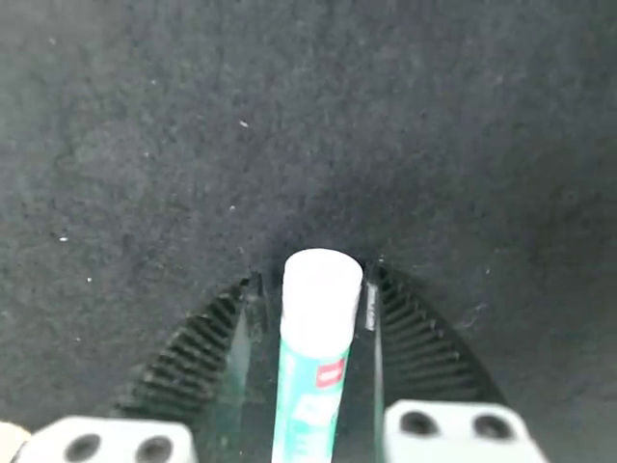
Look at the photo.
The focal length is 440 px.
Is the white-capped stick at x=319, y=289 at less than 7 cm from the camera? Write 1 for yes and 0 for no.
0
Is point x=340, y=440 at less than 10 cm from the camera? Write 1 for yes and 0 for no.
0
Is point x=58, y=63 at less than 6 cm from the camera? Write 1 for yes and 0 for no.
0
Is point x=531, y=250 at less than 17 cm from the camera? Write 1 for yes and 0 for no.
1
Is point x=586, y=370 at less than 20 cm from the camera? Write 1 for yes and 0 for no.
1
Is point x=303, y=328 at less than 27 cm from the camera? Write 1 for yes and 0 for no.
1
